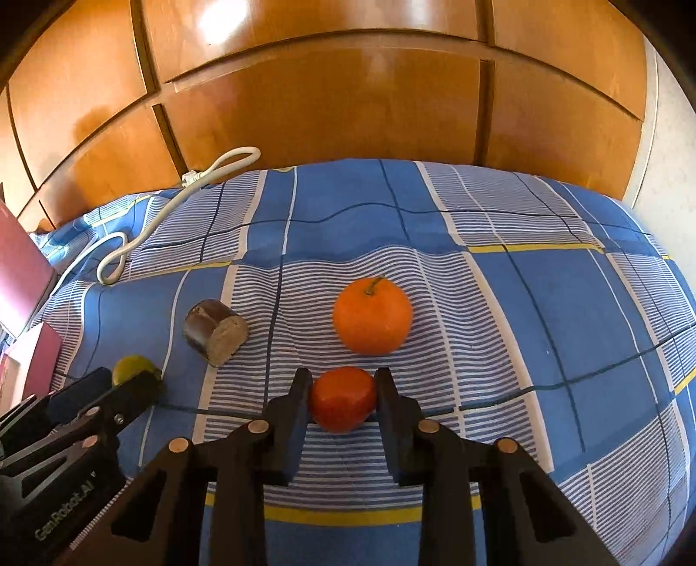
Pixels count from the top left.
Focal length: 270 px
the spot at (516, 309) depth from viewpoint:
14 cm
camera depth of the spot at (223, 418):
12 cm
the spot at (502, 503) → the spot at (223, 418) length:
13 cm
measured depth of the spot at (397, 118):
25 cm
the spot at (344, 319) observed depth:
12 cm
distant one of the spot at (502, 503), the spot at (515, 112):
the spot at (515, 112)
